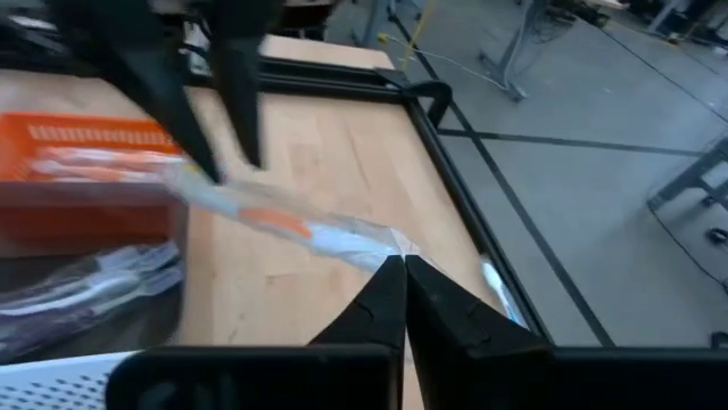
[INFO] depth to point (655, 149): 282.7 cm
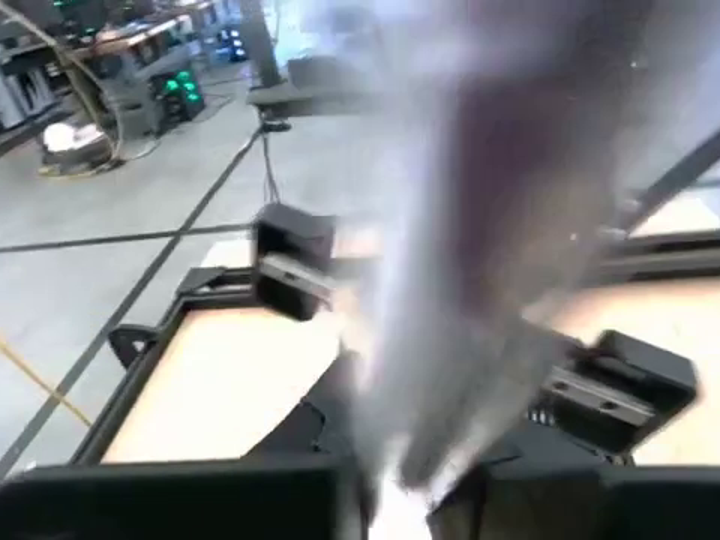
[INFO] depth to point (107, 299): 227.4 cm
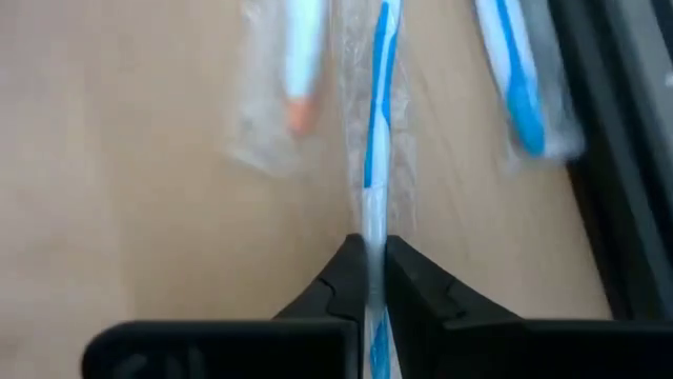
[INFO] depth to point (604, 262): 11.5 cm
